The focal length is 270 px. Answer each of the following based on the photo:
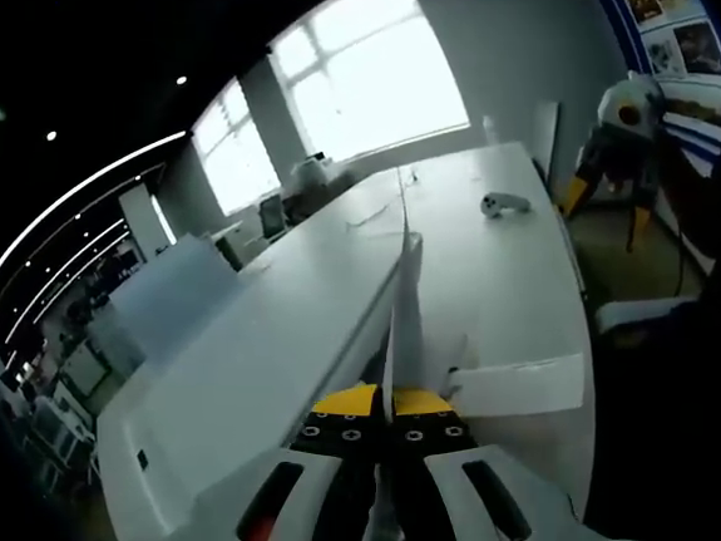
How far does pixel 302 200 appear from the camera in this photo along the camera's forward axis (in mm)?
2558

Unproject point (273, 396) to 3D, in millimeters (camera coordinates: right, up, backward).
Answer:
(-64, -92, -172)

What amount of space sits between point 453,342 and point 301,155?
9.836 feet

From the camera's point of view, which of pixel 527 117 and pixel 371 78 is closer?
pixel 527 117

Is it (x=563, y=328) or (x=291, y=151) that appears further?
(x=291, y=151)

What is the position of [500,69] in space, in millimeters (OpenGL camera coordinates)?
(1127, 1650, -1476)

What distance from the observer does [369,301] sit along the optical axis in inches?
9.13

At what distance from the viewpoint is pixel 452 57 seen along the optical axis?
1.60m

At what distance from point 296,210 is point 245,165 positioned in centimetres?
146.4

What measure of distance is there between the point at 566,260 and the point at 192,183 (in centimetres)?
533.8

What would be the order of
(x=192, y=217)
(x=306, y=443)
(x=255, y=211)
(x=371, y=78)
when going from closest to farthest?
(x=306, y=443), (x=371, y=78), (x=255, y=211), (x=192, y=217)

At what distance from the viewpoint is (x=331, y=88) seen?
2.23 m

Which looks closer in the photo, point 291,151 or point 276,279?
point 276,279

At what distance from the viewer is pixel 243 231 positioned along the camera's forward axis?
3.29 m

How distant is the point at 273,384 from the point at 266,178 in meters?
3.58

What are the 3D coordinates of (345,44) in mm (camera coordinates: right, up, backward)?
(-190, 2198, -1892)

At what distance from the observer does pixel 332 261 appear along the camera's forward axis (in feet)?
1.11

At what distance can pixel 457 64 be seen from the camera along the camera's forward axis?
162.3 cm

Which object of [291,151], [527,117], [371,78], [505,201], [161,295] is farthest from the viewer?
[291,151]

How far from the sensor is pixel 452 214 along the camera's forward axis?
722 millimetres

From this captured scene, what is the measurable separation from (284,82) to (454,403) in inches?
128.66

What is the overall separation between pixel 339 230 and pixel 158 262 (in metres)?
0.71

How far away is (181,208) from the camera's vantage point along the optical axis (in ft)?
15.32
